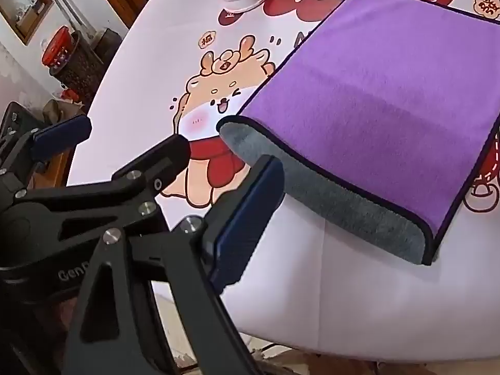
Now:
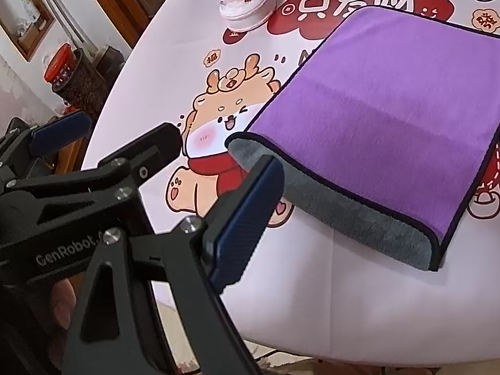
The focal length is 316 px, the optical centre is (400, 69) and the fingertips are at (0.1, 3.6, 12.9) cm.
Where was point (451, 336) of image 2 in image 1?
[444, 333]
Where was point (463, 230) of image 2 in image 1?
[458, 223]
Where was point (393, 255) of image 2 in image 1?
[386, 248]
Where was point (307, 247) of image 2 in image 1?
[300, 239]
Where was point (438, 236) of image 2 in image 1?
[433, 229]
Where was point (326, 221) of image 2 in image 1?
[318, 211]
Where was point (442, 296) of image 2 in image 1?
[436, 291]
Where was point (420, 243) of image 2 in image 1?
[413, 236]
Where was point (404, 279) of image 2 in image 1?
[396, 273]
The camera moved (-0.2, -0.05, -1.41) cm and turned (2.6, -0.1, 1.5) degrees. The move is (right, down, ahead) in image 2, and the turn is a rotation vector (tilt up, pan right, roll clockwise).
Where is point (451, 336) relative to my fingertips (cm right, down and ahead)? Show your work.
Same point in image 1: (444, 333)
Lens distortion: too large to triangulate
Estimated depth ≈ 22.6 cm
Right of the camera ≈ 5.1 cm
Down from the camera ≈ 26.4 cm
From the fingertips = (right, down, depth) - fingertips = (5.1, 26.4, 22.6) - (0.1, 3.6, 12.9) = (5.0, 22.8, 9.7) cm
Between the fingers? no
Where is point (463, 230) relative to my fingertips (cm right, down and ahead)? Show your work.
Same point in image 1: (458, 223)
Lens distortion: too large to triangulate
Estimated depth ≈ 29.9 cm
Right of the camera ≈ 6.7 cm
Down from the camera ≈ 17.0 cm
From the fingertips = (right, down, depth) - fingertips = (6.7, 17.0, 29.9) - (0.1, 3.6, 12.9) = (6.6, 13.4, 17.0) cm
Between the fingers? no
